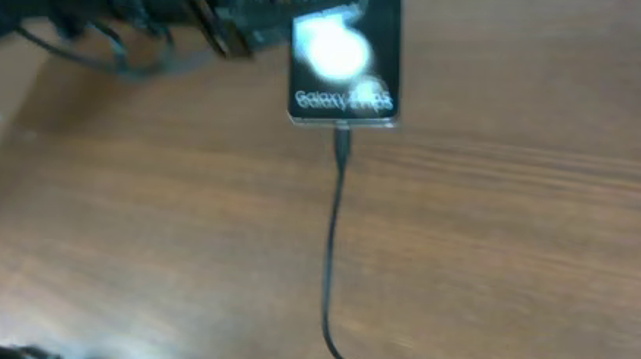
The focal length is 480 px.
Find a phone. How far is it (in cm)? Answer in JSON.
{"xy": [349, 37], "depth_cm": 30.5}
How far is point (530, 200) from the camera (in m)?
0.42
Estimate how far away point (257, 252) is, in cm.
52.9
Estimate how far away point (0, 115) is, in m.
0.90
